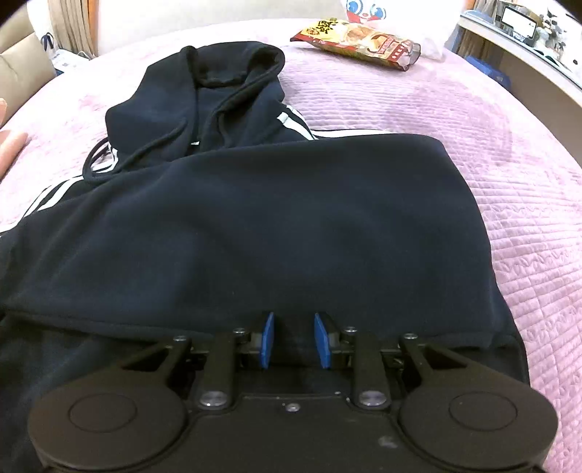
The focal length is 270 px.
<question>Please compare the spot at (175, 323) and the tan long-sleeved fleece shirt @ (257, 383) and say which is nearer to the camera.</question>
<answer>Tan long-sleeved fleece shirt not found</answer>
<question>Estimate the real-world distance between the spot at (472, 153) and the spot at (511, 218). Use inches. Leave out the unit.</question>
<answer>4.4</answer>
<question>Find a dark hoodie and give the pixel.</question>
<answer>(254, 218)</answer>
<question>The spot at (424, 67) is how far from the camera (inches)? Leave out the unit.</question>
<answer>19.0</answer>
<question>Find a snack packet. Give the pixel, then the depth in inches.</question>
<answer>(358, 39), 15.9 inches</answer>
